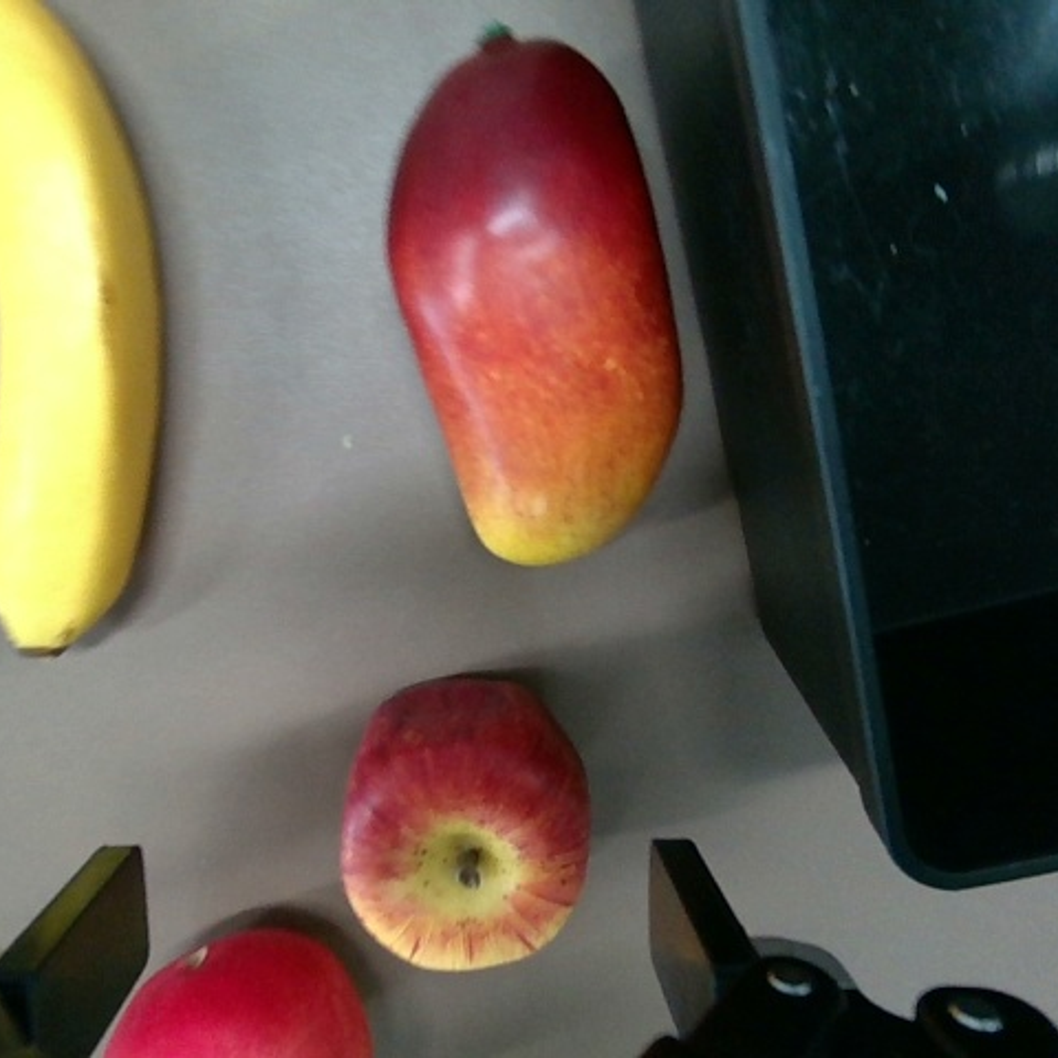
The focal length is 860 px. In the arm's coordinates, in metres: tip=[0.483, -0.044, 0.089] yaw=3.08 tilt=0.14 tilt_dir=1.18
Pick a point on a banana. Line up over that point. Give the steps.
Banana: at (5, 87)
Where the gripper would land: (421, 759)
Gap right in the image ≈ -0.096 m
Gap up in the image ≈ 0.158 m
Image right, in the arm's axes = (cos(yaw), sin(yaw)) = (cos(3.08), sin(3.08)) = (-0.998, 0.062)
Image up, in the arm's axes = (-sin(yaw), cos(yaw)) = (-0.062, -0.998)
Move = gap right × image right + gap up × image up = -0.096 × (-0.998, 0.062) + 0.158 × (-0.062, -0.998) = (0.086, -0.164) m
Target = tip + move = (0.483, -0.044) + (0.086, -0.164) = (0.569, -0.208) m
Distance to move = √(0.086² + (-0.164)²) = 0.185 m
Already lined up (within 0.02 m)? 0.185 ≥ 0.02, so no
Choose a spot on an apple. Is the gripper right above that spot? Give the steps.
Apple: at (466, 816)
Where the gripper would land: (421, 759)
Gap right in the image ≈ 0.011 m
Gap up in the image ≈ -0.011 m
Image right, in the arm's axes = (cos(yaw), sin(yaw)) = (cos(3.08), sin(3.08)) = (-0.998, 0.062)
Image up, in the arm's axes = (-sin(yaw), cos(yaw)) = (-0.062, -0.998)
Move = gap right × image right + gap up × image up = 0.011 × (-0.998, 0.062) + (-0.011) × (-0.062, -0.998) = (-0.010, 0.012) m
Target = tip + move = (0.483, -0.044) + (-0.010, 0.012) = (0.473, -0.032) m
Distance to move = √((-0.010)² + 0.012²) = 0.016 m
Lined up (within 0.02 m)? 0.016 < 0.02, so yes
